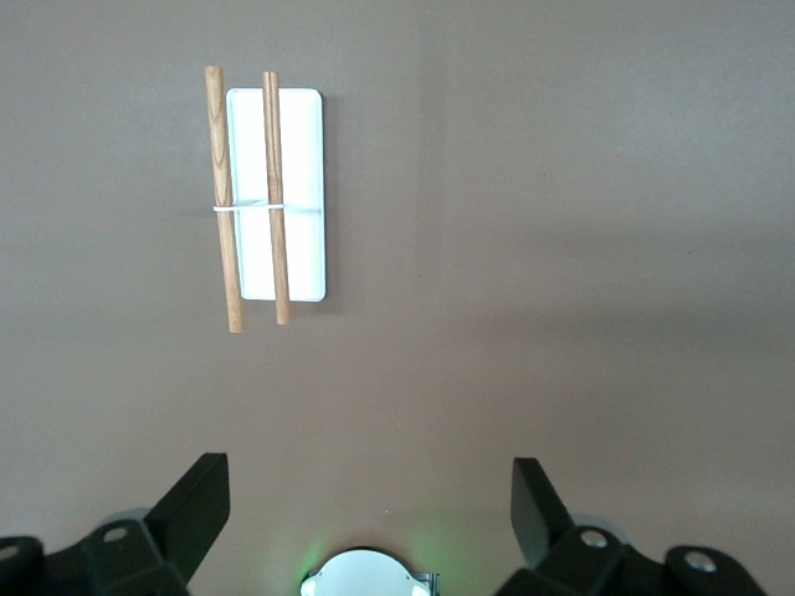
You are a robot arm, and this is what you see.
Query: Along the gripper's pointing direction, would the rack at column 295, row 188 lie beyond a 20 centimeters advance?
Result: Yes.
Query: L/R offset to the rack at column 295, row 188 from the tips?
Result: Left by 11.2 centimeters.
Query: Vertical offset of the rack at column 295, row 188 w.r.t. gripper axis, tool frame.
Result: Up by 16.0 centimeters.
